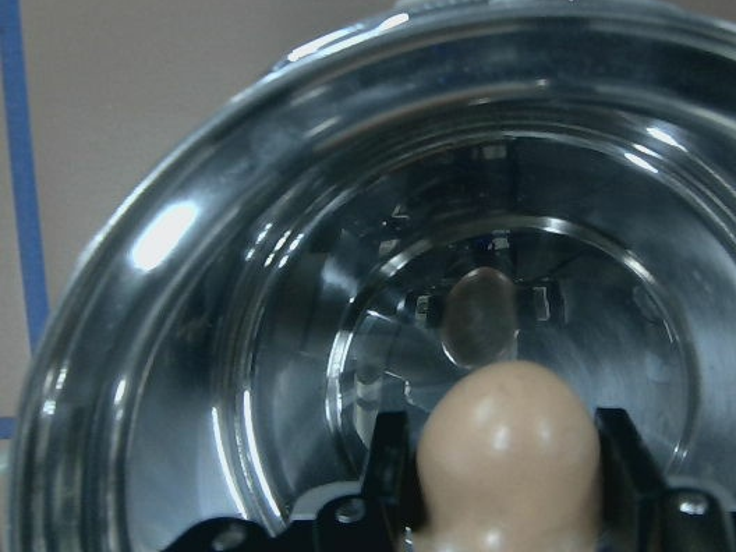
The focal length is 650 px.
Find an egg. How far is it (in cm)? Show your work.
Location: (509, 448)
Opposite edges: (417, 456), (600, 456)
Span in pixels = 600 - 417 = 183 px
Real span ≈ 4.3 cm
Depth = focal length × real span / span in pixels = 650 × 4.3 / 183 = 15.3 cm
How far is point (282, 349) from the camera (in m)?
0.213
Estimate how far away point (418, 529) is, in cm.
13.4
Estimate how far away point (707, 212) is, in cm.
20.8
